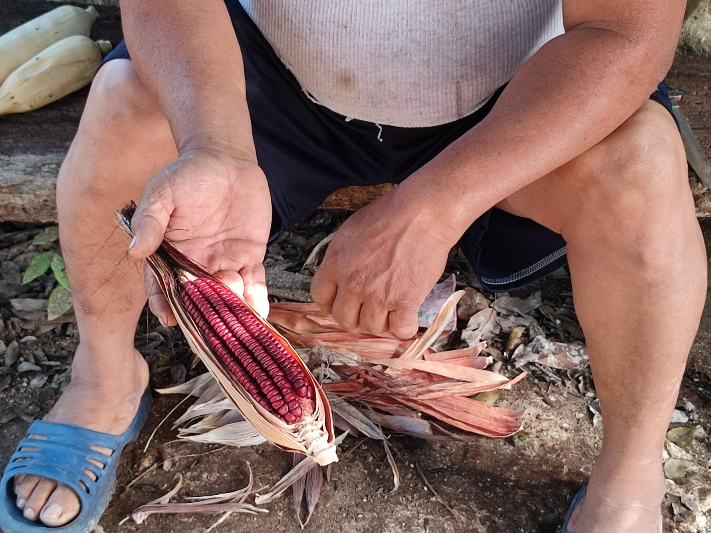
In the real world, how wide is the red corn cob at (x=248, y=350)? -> 2 in.
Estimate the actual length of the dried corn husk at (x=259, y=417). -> 10 in.
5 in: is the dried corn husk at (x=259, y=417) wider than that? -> No.
